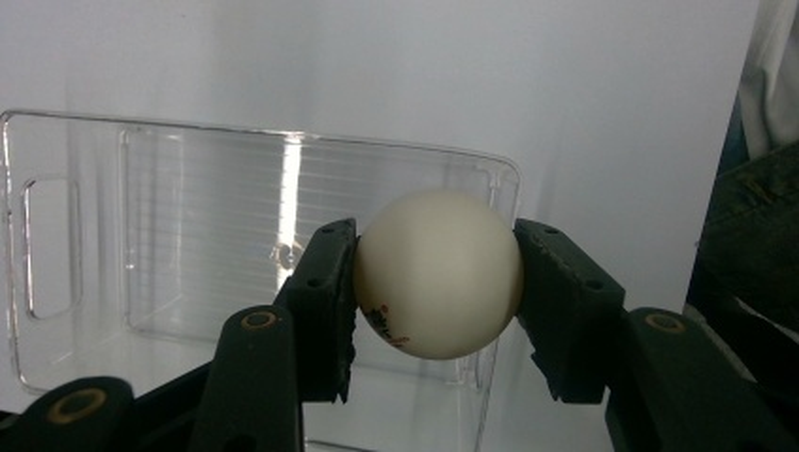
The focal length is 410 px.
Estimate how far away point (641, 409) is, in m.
0.056
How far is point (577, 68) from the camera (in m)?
0.242
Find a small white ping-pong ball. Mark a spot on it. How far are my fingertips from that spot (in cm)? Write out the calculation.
Where the fingertips would meet: pixel (434, 253), depth: about 11.4 cm
Small white ping-pong ball: pixel (436, 277), depth: about 7.4 cm
Ahead = object depth - fingertip depth = 7.4 - 11.4 = -4.0 cm
Right of the fingertips: about -0.3 cm
Down from the fingertips: about 0.2 cm
Distance = sqrt(ahead^2 + right^2 + down^2) = sqrt((-4.0)^2 + (-0.3)^2 + 0.2^2) = 4.0 cm
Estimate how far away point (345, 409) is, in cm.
30.1
